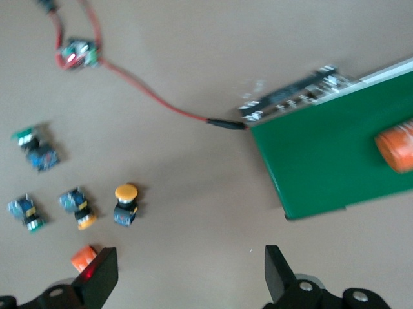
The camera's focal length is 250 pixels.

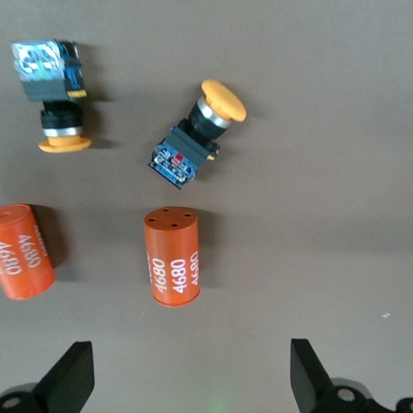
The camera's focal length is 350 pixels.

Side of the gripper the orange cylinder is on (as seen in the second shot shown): left
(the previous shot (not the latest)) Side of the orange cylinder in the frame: right.
